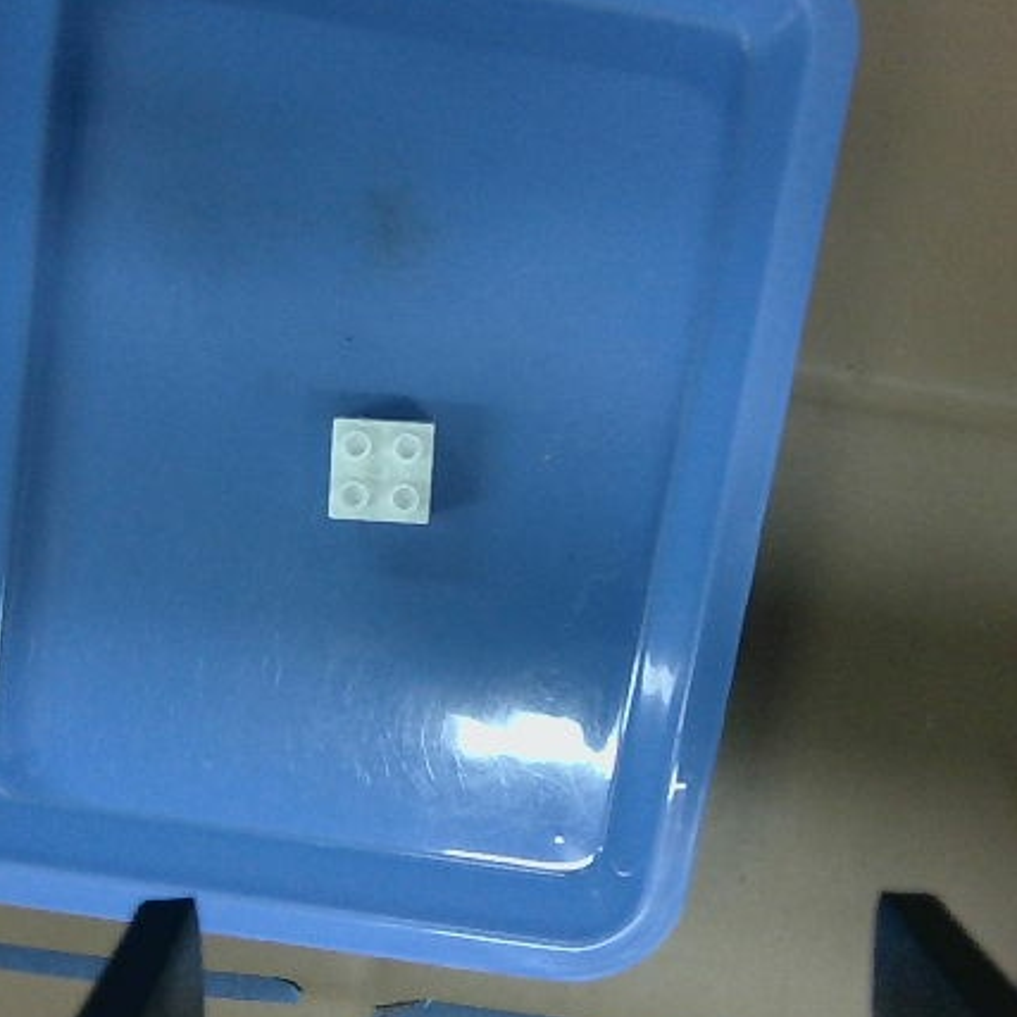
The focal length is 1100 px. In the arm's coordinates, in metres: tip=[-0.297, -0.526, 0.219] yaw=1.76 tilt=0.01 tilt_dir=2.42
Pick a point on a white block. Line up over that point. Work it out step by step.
White block: at (384, 460)
Where the gripper would land: (492, 615)
Gap right in the picture ≈ -0.033 m
Gap up in the picture ≈ 0.055 m
Picture right, in the arm's axes = (cos(yaw), sin(yaw)) = (cos(1.76), sin(1.76)) = (-0.188, 0.982)
Picture up, in the arm's axes = (-sin(yaw), cos(yaw)) = (-0.982, -0.188)
Move = gap right × picture right + gap up × picture up = -0.033 × (-0.188, 0.982) + 0.055 × (-0.982, -0.188) = (-0.048, -0.043) m
New position = tip + move = (-0.297, -0.526) + (-0.048, -0.043) = (-0.345, -0.569) m
Distance to move = √((-0.048)² + (-0.043)²) = 0.064 m
Already lined up (within 0.02 m)? 0.064 ≥ 0.02, so no
